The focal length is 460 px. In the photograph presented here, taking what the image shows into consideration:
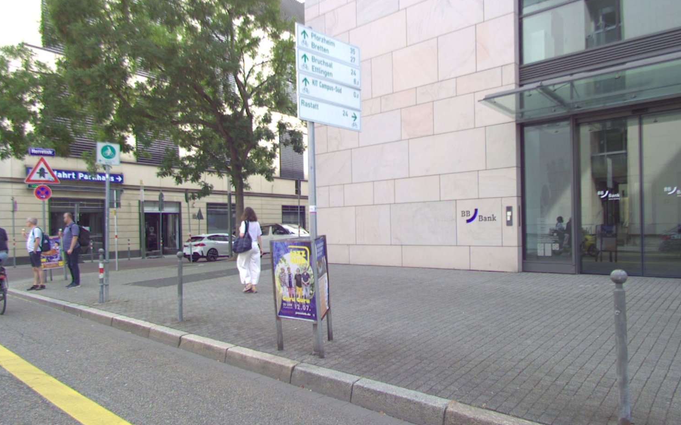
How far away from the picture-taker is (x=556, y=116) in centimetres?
993

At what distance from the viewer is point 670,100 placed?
880cm

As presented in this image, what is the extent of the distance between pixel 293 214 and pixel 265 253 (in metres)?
31.4

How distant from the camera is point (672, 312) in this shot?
592cm

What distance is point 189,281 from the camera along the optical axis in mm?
11396

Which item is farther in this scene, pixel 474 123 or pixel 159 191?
pixel 159 191

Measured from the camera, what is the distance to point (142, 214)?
26.7 meters

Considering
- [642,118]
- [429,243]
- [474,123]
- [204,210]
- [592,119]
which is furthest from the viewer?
[204,210]

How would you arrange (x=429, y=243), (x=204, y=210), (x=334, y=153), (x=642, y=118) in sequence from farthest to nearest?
(x=204, y=210) → (x=334, y=153) → (x=429, y=243) → (x=642, y=118)

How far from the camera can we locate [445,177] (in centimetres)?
1162

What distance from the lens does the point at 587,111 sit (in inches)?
378

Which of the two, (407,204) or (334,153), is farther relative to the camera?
(334,153)

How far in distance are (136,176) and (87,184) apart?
2974 mm

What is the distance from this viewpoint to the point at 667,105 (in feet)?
29.1

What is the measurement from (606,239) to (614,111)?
8.03 metres

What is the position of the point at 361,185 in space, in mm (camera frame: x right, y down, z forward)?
(611, -769, 13386)

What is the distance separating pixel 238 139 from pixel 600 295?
1369cm

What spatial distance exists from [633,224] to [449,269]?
18.3 m

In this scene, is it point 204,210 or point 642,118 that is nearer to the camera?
point 642,118

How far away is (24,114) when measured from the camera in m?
15.0

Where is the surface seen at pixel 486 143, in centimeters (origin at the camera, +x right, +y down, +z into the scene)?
(346, -160, 1093)

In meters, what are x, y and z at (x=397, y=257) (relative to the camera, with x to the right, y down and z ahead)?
(1.55, 1.22, 12.57)

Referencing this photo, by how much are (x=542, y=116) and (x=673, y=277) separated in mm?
4033
